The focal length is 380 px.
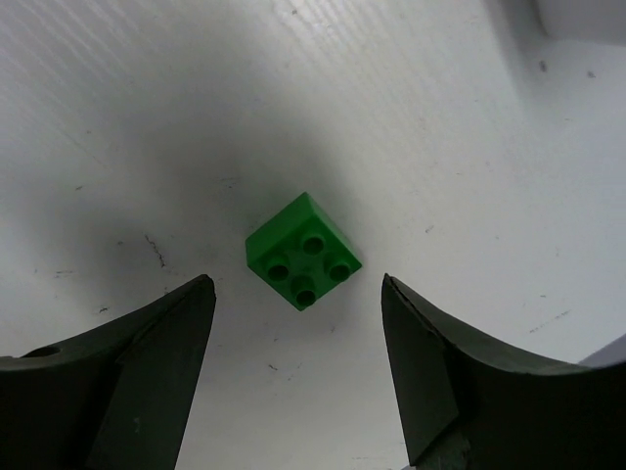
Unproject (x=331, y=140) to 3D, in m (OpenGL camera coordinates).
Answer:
(0.006, 0.036, -0.140)

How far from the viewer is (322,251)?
0.453 feet

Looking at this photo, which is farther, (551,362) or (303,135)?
(303,135)

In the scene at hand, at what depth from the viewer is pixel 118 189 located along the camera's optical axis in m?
0.134

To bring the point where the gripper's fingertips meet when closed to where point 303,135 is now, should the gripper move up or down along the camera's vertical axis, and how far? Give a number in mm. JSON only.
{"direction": "up", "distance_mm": 54}

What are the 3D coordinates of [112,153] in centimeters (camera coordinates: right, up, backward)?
(-6.7, 2.9, -12.8)

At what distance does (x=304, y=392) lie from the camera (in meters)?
0.210

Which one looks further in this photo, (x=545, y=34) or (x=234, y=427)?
(x=234, y=427)

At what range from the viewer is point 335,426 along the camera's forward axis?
231 millimetres

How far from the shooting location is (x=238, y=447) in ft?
0.736

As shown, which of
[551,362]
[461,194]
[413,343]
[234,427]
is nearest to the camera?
[551,362]

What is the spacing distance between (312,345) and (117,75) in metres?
0.141

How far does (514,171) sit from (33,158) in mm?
181

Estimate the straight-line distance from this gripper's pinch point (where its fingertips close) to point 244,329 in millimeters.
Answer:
46

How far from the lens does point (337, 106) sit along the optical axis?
13.4 cm

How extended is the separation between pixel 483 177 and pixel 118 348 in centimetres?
14.6

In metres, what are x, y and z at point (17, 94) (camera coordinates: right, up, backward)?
(-0.089, 0.044, -0.114)

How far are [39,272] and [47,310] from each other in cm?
1.9

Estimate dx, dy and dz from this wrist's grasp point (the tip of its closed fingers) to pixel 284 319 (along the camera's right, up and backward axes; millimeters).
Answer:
(-7, -20, -30)

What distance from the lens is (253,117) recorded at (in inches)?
5.14

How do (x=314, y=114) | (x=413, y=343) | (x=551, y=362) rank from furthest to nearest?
(x=314, y=114) > (x=413, y=343) > (x=551, y=362)

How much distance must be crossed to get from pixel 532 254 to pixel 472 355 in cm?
14.0

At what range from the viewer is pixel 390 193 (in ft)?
0.510

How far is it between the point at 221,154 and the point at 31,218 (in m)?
0.071

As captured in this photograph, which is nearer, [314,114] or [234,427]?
[314,114]

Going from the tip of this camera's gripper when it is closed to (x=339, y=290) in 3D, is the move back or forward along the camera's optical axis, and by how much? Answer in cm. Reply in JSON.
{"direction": "forward", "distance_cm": 2.7}

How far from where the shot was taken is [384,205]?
158mm
